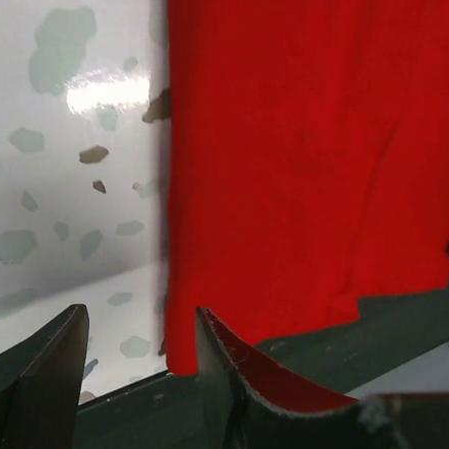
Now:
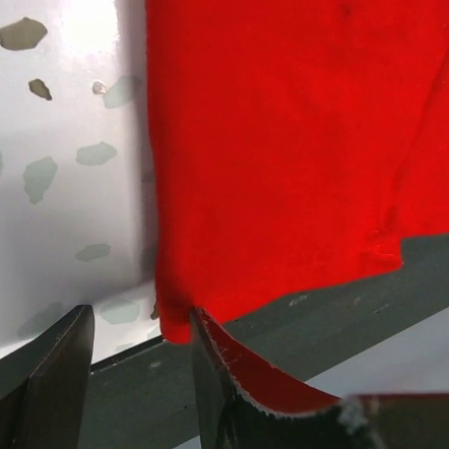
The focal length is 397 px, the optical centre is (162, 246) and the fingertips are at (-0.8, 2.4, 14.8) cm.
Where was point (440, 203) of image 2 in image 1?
[386, 269]
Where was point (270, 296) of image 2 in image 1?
[254, 338]
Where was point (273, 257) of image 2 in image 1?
[256, 307]
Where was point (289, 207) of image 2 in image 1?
[266, 269]
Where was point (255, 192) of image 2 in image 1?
[241, 257]
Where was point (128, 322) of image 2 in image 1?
[140, 357]
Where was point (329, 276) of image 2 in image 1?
[301, 324]
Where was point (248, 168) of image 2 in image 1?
[235, 240]
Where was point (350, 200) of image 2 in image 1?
[313, 265]
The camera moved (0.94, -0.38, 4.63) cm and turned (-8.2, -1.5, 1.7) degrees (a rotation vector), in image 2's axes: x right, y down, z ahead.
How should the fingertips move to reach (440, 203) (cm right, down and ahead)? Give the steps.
Same point in image 1: (386, 269)
Lens distortion: small
Corrected for the turn = (386, 269) rotated by (8.2, 1.5, -1.7) degrees = (400, 205)
Parallax in x = 400 - 440 = -40 px
Pixels from centre = 400 - 162 = 238 px
Depth = (focal length × move right - pixels from centre × move ahead) / parallax = (397 × 0.94 - 238 × 4.63) / (-40) = (373.18 - 1101.94) / (-40) = -728.76 / (-40) = 18.2 cm
Right of the camera ≈ 12.9 cm
Down from the camera ≈ -2.0 cm
Offset = (right, down, depth) - fingertips = (12.9, -2.0, 18.2) - (-0.8, 2.4, 14.8) = (13.7, -4.4, 3.4) cm
If I closed now, would that point be between the fingertips? no
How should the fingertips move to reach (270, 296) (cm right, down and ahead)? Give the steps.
Same point in image 1: (254, 338)
Lens distortion: small, but the shift is too small to rely on once the turn is undone
Estimated depth ≈ 16.9 cm
Right of the camera = (x - centre x) × depth / focal length = (270 - 162) × 16.9 / 397 = 4.6 cm
Down from the camera = (y - centre y) × depth / focal length = (296 - 246) × 16.9 / 397 = 2.1 cm
Offset = (right, down, depth) - fingertips = (4.6, 2.1, 16.9) - (-0.8, 2.4, 14.8) = (5.4, -0.3, 2.1) cm
If I closed now, would that point be between the fingertips? no
